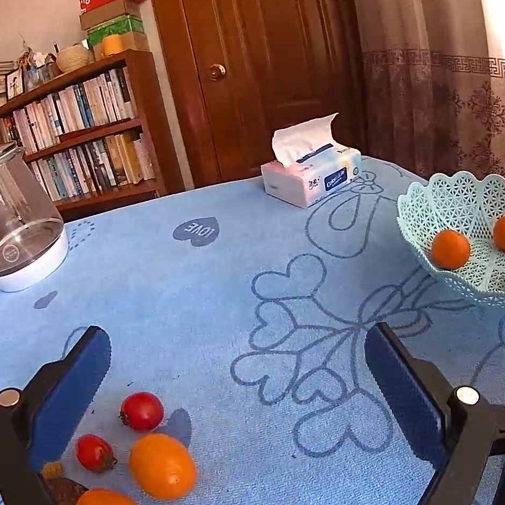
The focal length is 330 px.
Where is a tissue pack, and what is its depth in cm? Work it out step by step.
Position in the image: (310, 167)
Opposite edges: (289, 128), (326, 196)
Apparent span = √((326 - 289)² + (196 - 128)²) = 77 px
Physical span ≈ 10.8 cm
Distance = focal length × physical span / apparent span = 330 × 10.8 / 77 = 46.3 cm
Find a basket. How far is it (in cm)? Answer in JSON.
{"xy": [465, 204], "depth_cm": 31.6}
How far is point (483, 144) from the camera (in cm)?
75.8
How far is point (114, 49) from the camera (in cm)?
101.2
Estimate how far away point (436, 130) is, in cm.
84.3
